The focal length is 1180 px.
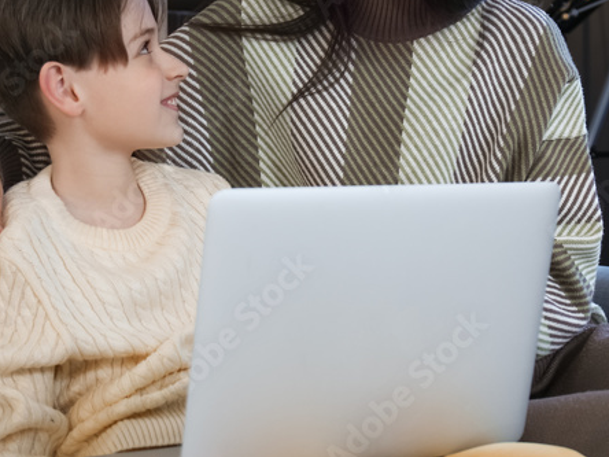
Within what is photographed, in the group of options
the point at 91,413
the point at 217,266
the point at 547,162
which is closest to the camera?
the point at 217,266

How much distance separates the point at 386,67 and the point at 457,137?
14 centimetres

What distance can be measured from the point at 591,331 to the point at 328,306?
0.66 metres

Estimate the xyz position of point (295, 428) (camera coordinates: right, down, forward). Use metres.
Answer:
(-0.01, 0.15, 0.91)

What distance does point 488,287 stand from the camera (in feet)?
3.12

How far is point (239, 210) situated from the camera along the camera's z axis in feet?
2.63

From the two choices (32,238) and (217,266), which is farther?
(32,238)

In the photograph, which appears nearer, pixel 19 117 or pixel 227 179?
pixel 19 117

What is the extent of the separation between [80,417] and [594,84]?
132 inches

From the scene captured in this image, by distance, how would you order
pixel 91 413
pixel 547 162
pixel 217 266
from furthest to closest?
pixel 547 162 > pixel 91 413 > pixel 217 266

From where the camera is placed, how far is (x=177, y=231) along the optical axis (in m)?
1.26

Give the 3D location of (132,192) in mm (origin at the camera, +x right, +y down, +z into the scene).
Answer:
(-188, -39, 1294)

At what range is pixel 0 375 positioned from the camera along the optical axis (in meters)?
1.10

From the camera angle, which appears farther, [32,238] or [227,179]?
[227,179]

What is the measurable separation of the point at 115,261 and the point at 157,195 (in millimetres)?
123

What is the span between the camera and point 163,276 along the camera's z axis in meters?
1.21

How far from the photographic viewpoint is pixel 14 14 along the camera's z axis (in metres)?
1.26

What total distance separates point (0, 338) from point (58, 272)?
84mm

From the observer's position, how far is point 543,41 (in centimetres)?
153

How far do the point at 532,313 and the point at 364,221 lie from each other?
0.75 feet

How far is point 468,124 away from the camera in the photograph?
4.94 feet

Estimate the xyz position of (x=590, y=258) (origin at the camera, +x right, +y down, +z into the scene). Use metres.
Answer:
(0.35, 0.04, 1.46)

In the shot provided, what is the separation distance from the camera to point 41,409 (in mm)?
1101
